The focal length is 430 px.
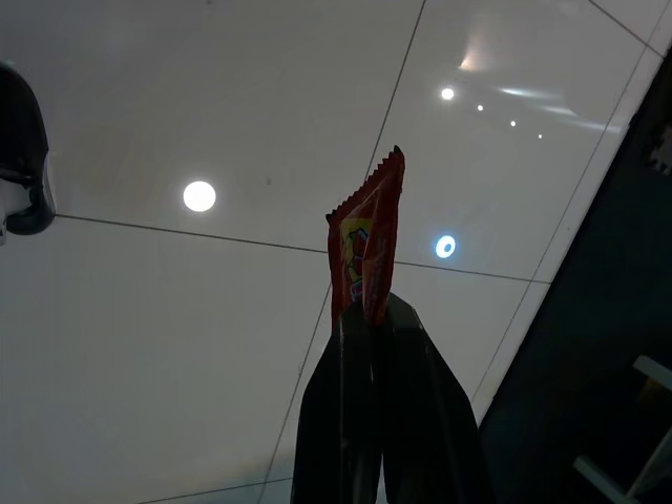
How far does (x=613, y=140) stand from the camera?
39.94 inches

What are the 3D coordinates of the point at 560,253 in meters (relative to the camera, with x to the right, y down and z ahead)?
(0.587, 0.018, 1.100)

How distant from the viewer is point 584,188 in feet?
3.412

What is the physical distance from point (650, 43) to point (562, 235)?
460mm

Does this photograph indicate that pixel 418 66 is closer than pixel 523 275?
Yes

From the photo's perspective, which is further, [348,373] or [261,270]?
[261,270]

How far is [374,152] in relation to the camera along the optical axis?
74.0cm

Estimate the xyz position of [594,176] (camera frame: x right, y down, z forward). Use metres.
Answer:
(0.640, -0.171, 1.038)

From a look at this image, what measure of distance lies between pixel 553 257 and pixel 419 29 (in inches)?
27.61

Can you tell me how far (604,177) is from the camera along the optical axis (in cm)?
105.6

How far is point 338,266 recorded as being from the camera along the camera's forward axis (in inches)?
5.83

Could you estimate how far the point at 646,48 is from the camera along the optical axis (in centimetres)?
94.0

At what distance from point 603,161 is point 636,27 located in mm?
288

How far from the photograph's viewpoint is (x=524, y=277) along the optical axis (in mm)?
1071

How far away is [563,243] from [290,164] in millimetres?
787

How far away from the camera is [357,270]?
0.424 feet

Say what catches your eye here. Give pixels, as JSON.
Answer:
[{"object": "red snack wrapper", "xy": [366, 231]}]

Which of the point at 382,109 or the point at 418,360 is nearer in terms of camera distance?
the point at 418,360
